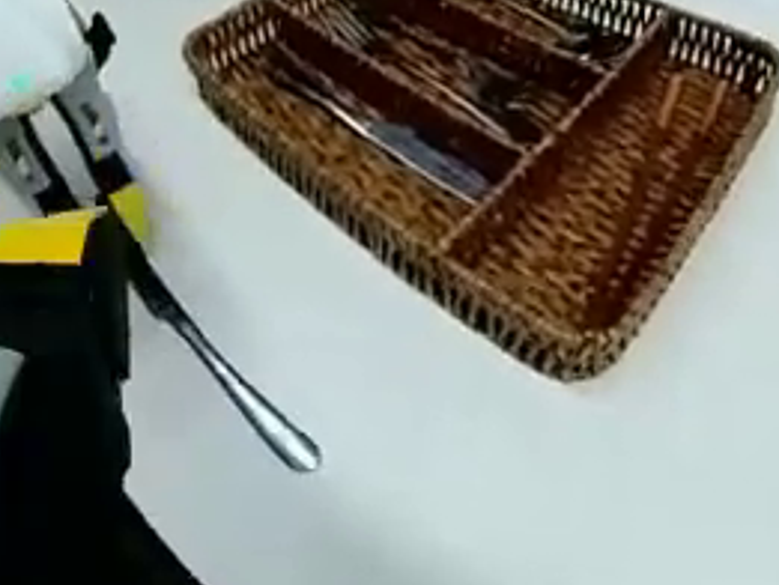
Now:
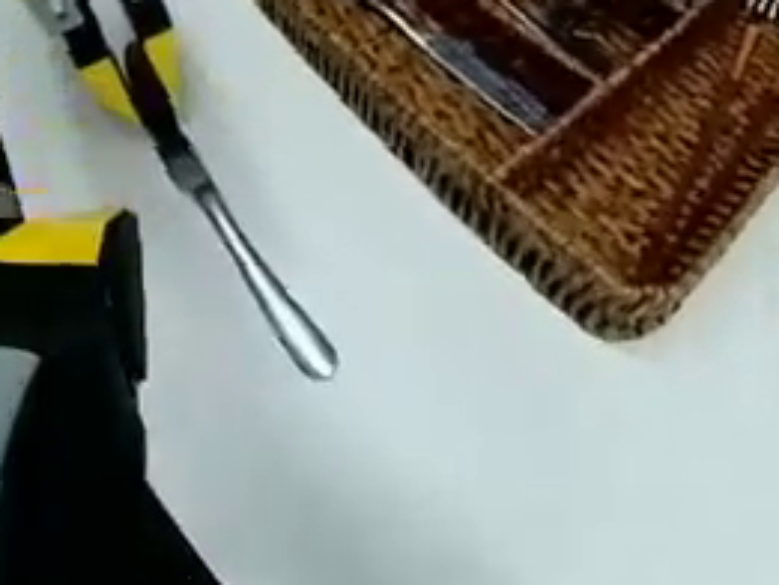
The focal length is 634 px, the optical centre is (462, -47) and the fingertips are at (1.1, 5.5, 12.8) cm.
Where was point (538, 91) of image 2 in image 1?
[476, 163]
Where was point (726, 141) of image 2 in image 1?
[659, 187]
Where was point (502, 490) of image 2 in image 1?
[484, 530]
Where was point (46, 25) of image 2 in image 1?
[16, 187]
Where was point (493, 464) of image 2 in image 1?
[473, 507]
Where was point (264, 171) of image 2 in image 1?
[229, 278]
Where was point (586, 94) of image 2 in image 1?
[515, 163]
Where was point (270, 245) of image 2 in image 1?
[244, 353]
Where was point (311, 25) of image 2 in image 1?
[260, 126]
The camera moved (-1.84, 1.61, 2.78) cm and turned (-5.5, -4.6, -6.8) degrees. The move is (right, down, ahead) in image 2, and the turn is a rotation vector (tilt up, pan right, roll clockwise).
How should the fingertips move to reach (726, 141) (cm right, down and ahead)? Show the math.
Match in image 1: (659, 187)
Lens distortion: too large to triangulate
Depth by eye ≈ 32.8 cm
Right of the camera ≈ 15.1 cm
Down from the camera ≈ 10.8 cm
From the fingertips = (right, down, depth) − fingertips = (15.1, 10.8, 32.8) − (1.1, 5.5, 12.8) = (14.0, 5.3, 20.0) cm
Would closing now pinch that exact spot? no
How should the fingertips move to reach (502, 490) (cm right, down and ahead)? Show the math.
Match in image 1: (484, 530)
Lens distortion: too large to triangulate
Depth by eye ≈ 18.7 cm
Right of the camera ≈ 1.6 cm
Down from the camera ≈ 21.9 cm
From the fingertips = (right, down, depth) − fingertips = (1.6, 21.9, 18.7) − (1.1, 5.5, 12.8) = (0.5, 16.4, 5.9) cm
Would closing now pinch that exact spot? no
